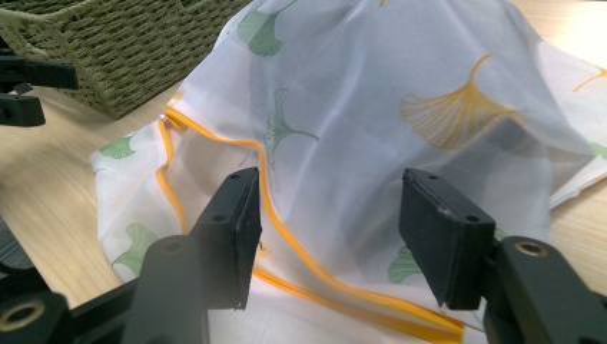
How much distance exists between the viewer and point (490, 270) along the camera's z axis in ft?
0.208

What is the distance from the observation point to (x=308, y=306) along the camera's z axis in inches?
6.77

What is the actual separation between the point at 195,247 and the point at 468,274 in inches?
2.33

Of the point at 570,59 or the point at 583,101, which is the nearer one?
the point at 583,101

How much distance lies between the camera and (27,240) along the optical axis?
254 millimetres

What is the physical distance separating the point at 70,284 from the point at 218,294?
0.681 feet

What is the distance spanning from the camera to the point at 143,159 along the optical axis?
0.965ft

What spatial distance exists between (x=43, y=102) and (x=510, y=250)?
57.1cm

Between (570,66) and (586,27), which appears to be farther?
(586,27)

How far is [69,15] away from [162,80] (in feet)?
0.371

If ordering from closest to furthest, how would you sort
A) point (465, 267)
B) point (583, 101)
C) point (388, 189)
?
point (465, 267) < point (388, 189) < point (583, 101)

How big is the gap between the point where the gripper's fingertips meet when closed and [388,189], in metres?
0.060

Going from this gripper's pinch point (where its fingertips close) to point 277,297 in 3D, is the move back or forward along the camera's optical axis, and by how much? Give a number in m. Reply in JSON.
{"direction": "forward", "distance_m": 0.065}

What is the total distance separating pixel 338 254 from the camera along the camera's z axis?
0.171 meters

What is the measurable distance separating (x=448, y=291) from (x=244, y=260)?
4.9cm

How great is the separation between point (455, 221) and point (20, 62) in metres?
0.362

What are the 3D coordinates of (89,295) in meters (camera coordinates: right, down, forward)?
(-0.146, 0.085, 0.211)

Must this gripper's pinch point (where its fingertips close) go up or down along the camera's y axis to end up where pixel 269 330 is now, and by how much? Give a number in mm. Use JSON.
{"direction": "down", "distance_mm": 78}

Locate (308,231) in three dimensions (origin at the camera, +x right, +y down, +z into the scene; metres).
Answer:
(0.003, 0.035, 0.181)

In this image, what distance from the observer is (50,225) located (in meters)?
0.262

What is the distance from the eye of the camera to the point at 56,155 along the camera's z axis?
0.338m

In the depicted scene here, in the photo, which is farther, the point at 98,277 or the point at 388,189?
the point at 98,277

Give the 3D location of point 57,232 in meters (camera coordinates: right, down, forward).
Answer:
(-0.202, 0.051, 0.255)

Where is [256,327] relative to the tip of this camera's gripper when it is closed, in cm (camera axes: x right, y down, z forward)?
(-3.4, 7.8, 5.5)

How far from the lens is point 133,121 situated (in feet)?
1.196

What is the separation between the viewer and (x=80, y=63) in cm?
32.9

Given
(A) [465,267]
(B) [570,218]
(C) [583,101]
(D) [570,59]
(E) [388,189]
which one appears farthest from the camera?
(D) [570,59]
